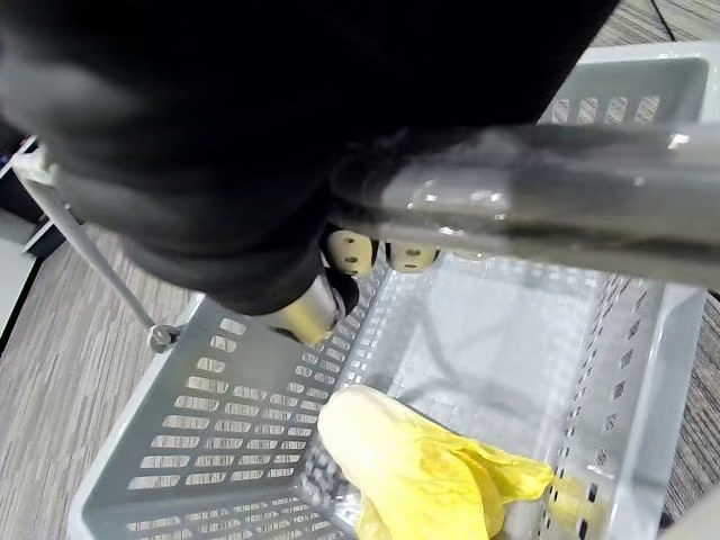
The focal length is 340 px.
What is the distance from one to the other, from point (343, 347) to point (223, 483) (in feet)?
0.56

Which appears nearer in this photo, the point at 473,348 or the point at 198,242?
the point at 198,242

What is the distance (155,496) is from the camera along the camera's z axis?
25.7cm

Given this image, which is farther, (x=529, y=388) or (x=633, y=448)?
(x=529, y=388)

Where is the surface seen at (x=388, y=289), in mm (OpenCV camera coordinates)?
(44, 8, 403)

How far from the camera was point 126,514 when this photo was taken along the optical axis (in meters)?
0.23

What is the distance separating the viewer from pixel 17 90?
0.144ft

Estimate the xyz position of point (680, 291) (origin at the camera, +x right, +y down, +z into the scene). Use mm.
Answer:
(124, 3, 127)

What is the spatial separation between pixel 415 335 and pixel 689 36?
801 mm

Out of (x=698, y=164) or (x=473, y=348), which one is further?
(x=473, y=348)

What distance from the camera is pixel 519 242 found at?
5.4 cm

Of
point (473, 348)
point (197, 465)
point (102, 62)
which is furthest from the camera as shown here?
point (473, 348)

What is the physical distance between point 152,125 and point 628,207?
0.211ft

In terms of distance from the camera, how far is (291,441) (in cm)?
34.4

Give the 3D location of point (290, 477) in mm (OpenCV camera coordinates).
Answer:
(-60, 191, 334)

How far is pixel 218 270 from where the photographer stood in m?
0.06

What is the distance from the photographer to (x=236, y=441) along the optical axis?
29.4 centimetres

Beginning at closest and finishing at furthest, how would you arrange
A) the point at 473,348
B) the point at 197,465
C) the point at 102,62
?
the point at 102,62, the point at 197,465, the point at 473,348

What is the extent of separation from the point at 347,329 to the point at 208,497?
8.32 inches

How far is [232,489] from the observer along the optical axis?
10.96 inches

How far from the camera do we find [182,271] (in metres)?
0.06

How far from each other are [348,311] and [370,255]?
0.089 ft

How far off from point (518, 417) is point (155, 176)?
32.6cm
